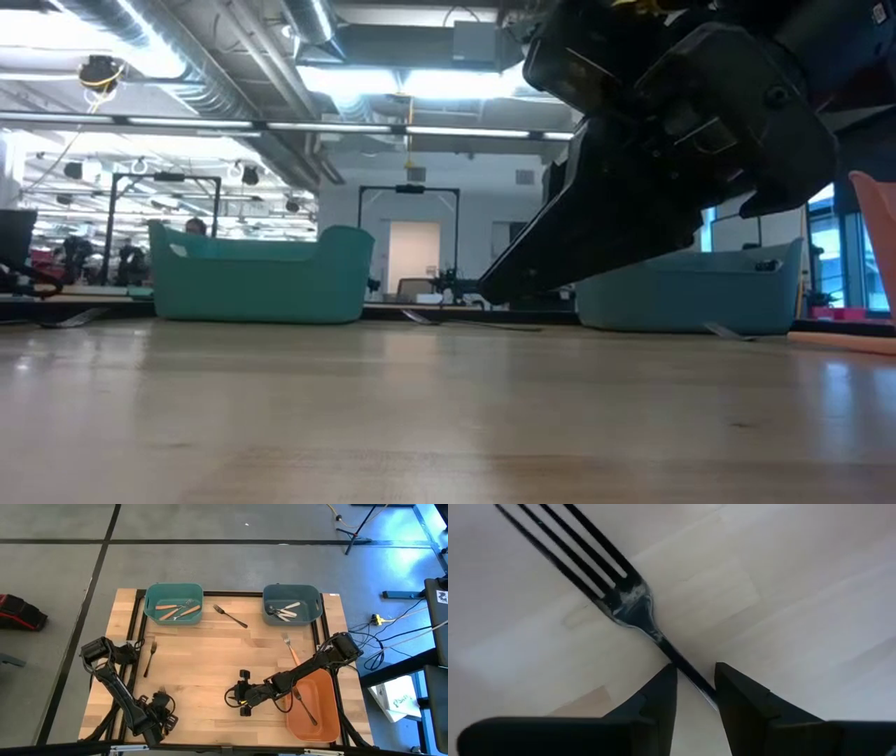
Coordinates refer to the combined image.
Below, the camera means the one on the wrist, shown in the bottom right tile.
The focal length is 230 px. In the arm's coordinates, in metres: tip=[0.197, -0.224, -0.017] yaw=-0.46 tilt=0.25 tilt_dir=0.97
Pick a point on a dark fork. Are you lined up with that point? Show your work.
Dark fork: pixel (616, 581)
Where the gripper would land: (694, 671)
Gap right in the image: about -0.034 m
Gap up in the image: about 0.042 m
Image right, in the arm's axes = (cos(yaw), sin(yaw)) = (cos(-0.46), sin(-0.46)) = (0.896, -0.444)
Image up, in the arm's axes = (-sin(yaw), cos(yaw)) = (0.444, 0.896)
Move = gap right * image right + gap up * image up = -0.034 * (0.896, -0.444) + 0.042 * (0.444, 0.896) = (-0.012, 0.053) m
Goal = tip + move = (0.197, -0.224) + (-0.012, 0.053) = (0.185, -0.171) m
Length of the move = sqrt((-0.012)^2 + 0.053^2) = 0.054 m
Lined up (within 0.02 m)? 0.054 >= 0.02, so no
